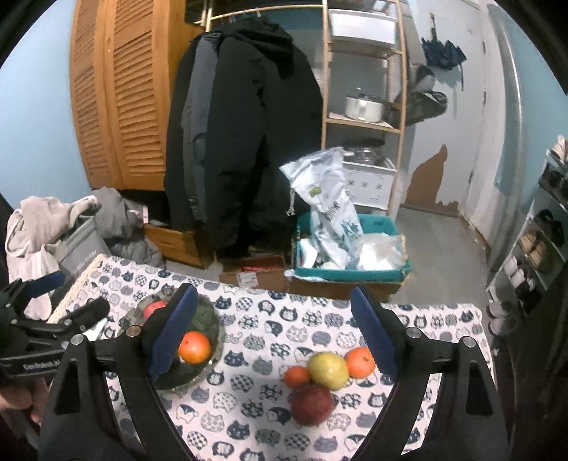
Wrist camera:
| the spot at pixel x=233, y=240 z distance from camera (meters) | 0.73 |
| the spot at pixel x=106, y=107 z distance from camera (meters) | 0.63 |
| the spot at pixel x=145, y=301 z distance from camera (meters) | 0.44 |
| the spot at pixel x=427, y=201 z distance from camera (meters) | 1.48 |
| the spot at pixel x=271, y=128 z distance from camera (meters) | 0.58 |
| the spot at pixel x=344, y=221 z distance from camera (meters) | 0.68 |
